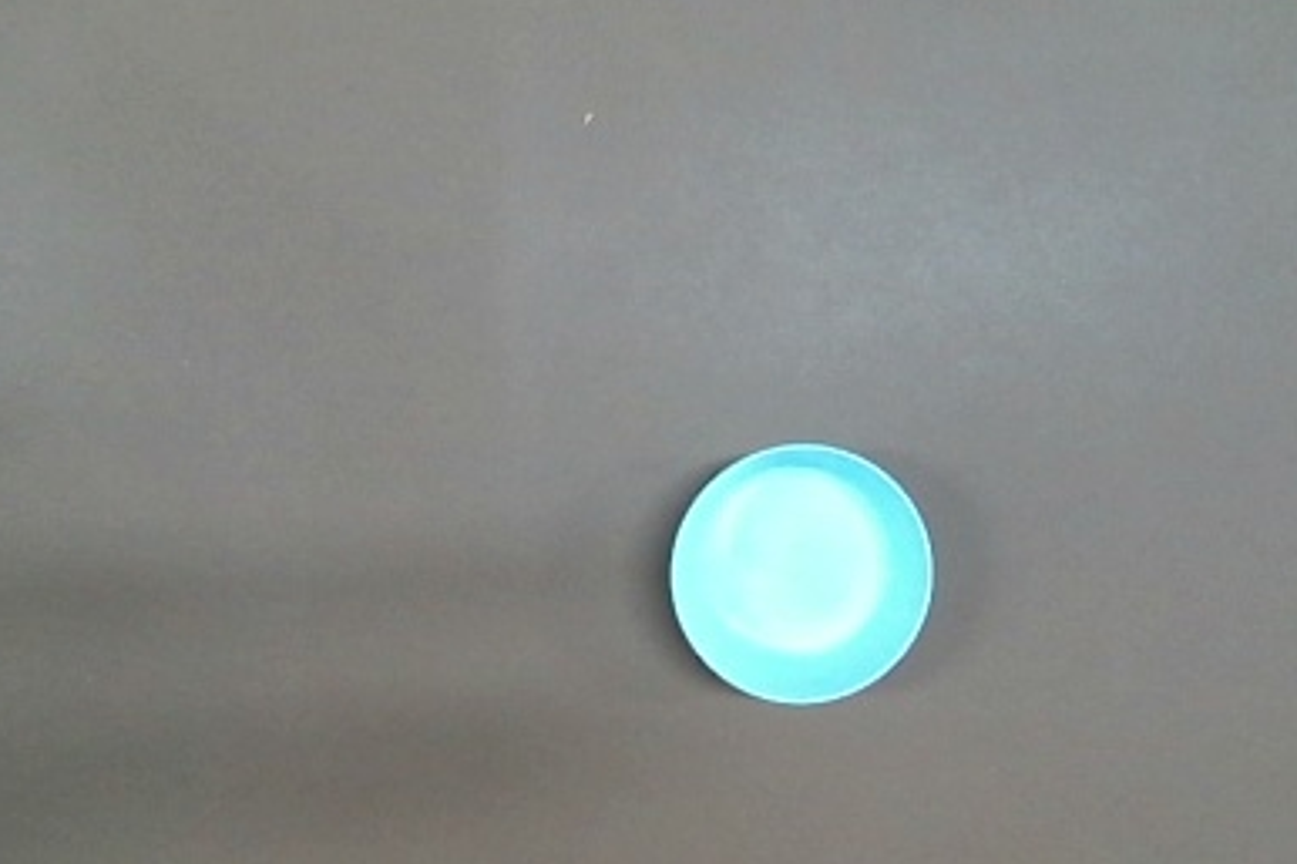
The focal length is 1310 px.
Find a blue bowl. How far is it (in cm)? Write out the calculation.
Pixel: (801, 573)
Endpoints: (670, 574), (935, 574)
Apparent size = 935 − 670 = 265 px
True size ≈ 12.5 cm
Depth = focal length × true size ÷ apparent size = 1310 × 12.5 ÷ 265 = 61.8 cm
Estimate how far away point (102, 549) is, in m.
0.642
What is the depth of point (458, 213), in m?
0.624
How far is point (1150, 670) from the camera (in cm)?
64.4
